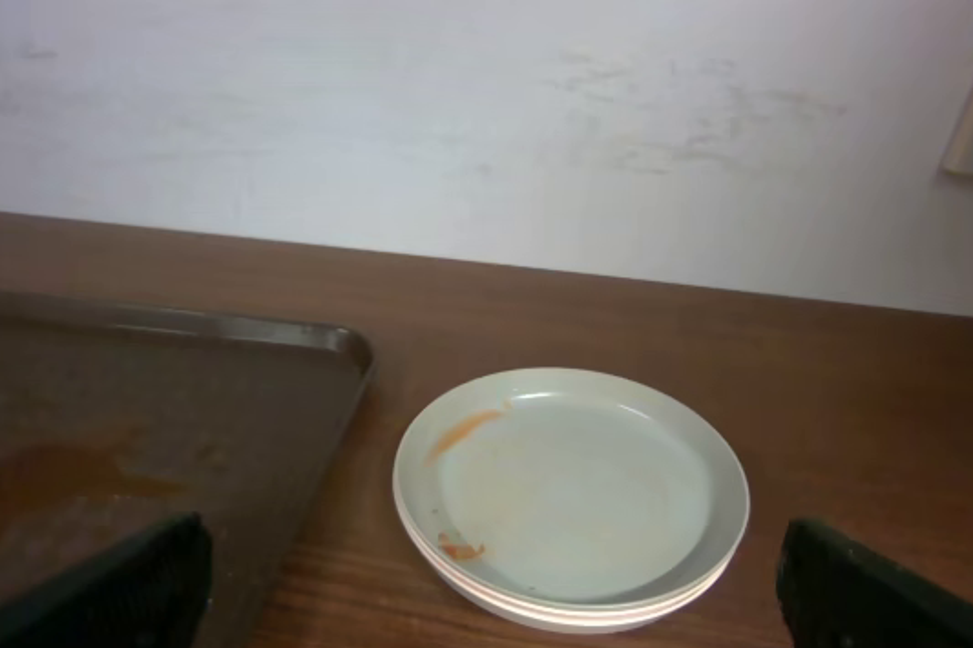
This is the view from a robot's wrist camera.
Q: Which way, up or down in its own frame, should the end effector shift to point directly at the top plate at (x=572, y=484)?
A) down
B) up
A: A
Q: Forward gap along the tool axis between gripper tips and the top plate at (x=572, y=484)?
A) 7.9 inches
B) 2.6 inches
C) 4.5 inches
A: A
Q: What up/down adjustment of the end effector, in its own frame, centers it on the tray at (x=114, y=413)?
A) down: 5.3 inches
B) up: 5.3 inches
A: A
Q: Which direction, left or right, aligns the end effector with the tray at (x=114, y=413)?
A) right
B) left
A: B
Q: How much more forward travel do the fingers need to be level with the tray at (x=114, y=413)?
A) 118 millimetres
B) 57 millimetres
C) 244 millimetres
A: C
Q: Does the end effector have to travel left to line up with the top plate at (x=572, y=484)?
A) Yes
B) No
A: B
